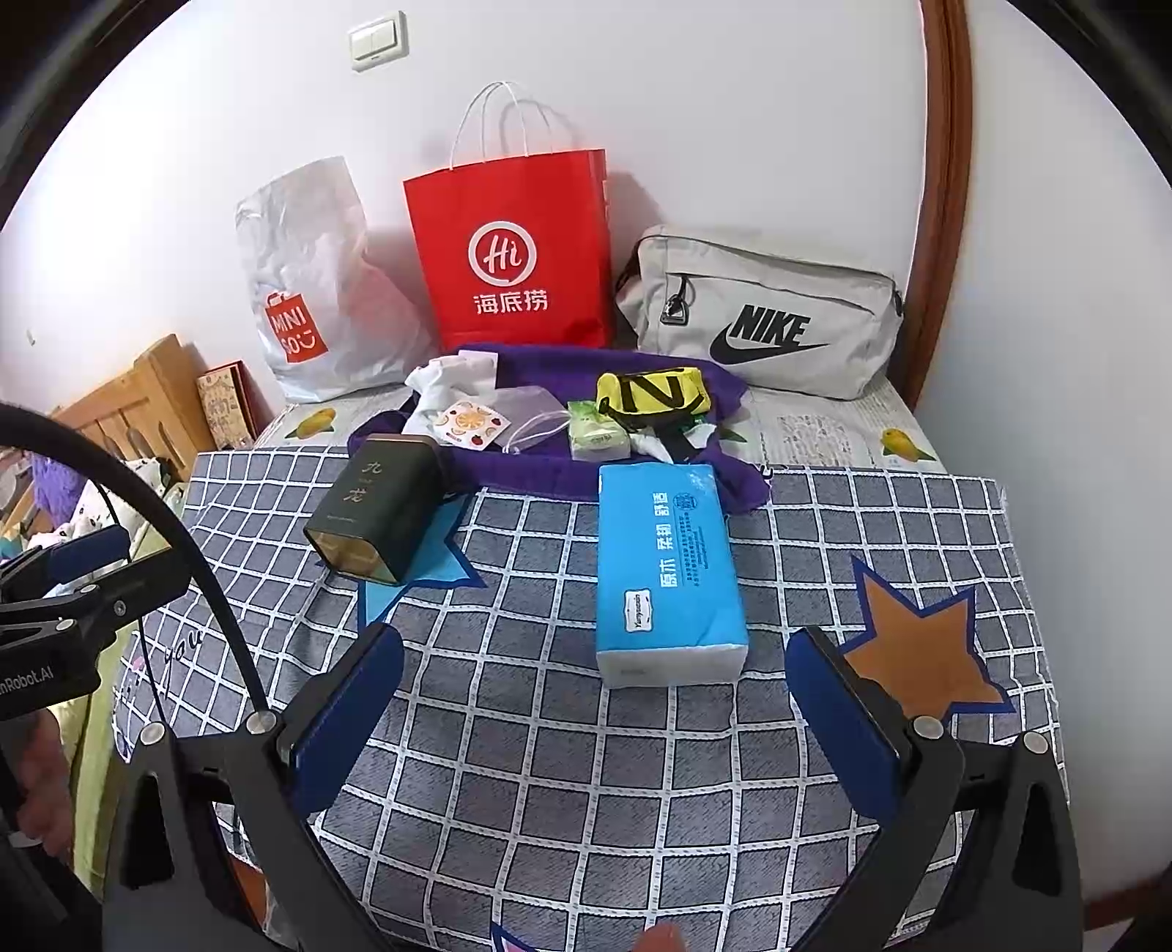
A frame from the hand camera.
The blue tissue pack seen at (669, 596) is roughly 84 millimeters across.
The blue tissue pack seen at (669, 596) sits 256 millimeters from the camera.
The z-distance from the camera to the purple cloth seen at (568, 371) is 539 millimeters.
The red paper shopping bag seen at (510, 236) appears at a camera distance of 455 millimeters.
